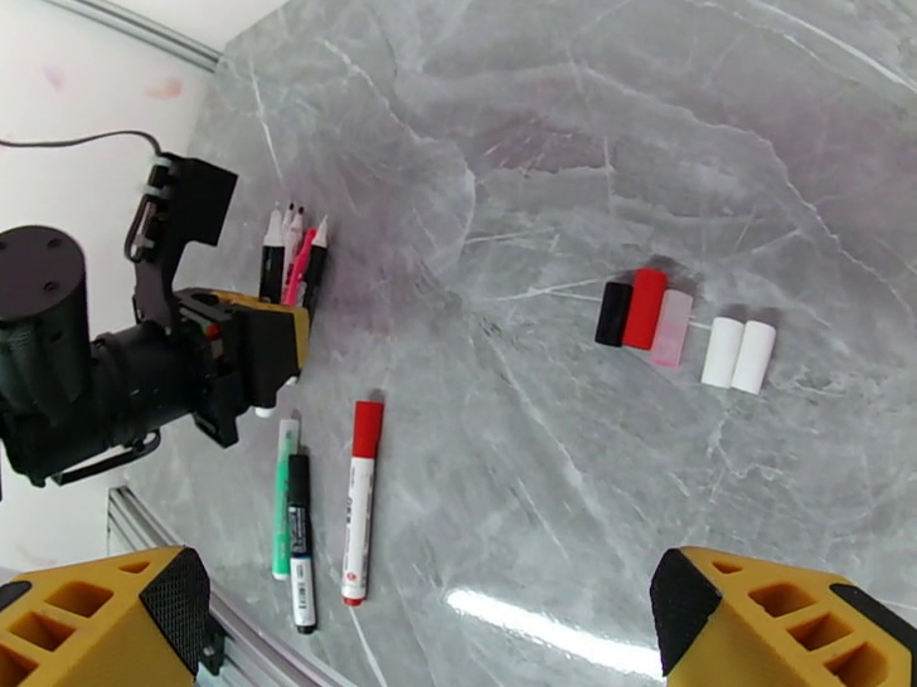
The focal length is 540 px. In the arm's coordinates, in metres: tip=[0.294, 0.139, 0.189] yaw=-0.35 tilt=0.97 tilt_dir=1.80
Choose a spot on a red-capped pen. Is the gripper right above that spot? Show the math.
Red-capped pen: at (360, 497)
Going straight down, the gripper lands at: (670, 505)
Offset right in the image: about -0.197 m
Offset up in the image: about 0.007 m
Image right, in the arm's axes = (cos(yaw), sin(yaw)) = (cos(-0.35), sin(-0.35)) = (0.939, -0.343)
Image up, in the arm's axes = (-sin(yaw), cos(yaw)) = (0.343, 0.939)
Move = offset right * image right + offset up * image up = -0.197 * (0.939, -0.343) + 0.007 * (0.343, 0.939) = (-0.183, 0.074) m
New position = tip + move = (0.294, 0.139) + (-0.183, 0.074) = (0.111, 0.213) m
Length of the move = sqrt((-0.183)^2 + 0.074^2) = 0.197 m
Lined up (within 0.02 m)? 0.197 >= 0.02, so no
